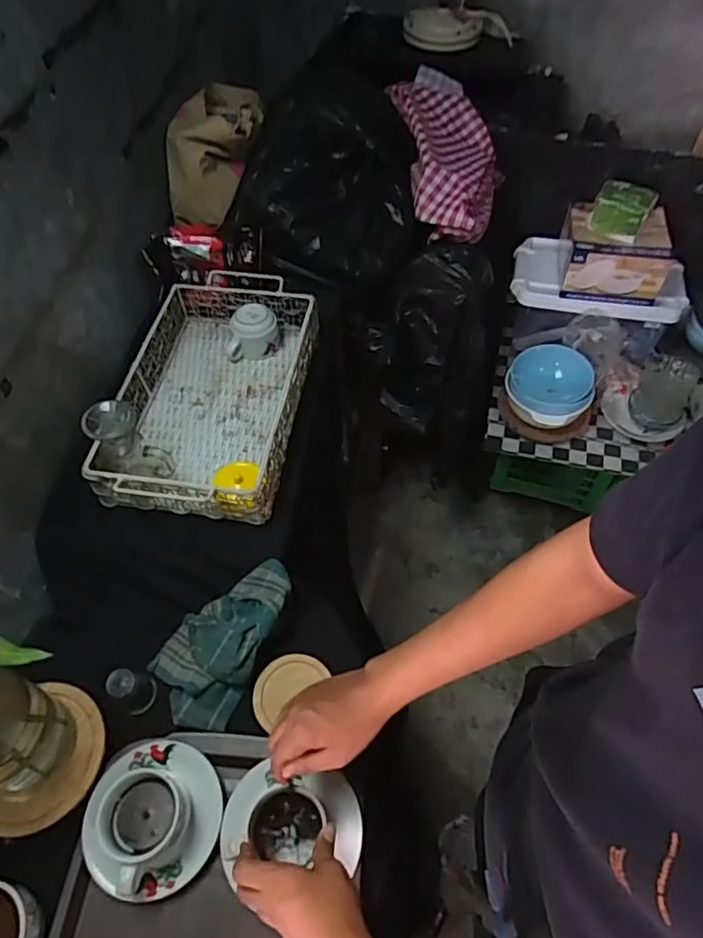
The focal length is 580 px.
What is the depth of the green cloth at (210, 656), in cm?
73.2
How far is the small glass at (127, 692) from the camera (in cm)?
68.7
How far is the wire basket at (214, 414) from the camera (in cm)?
88.3
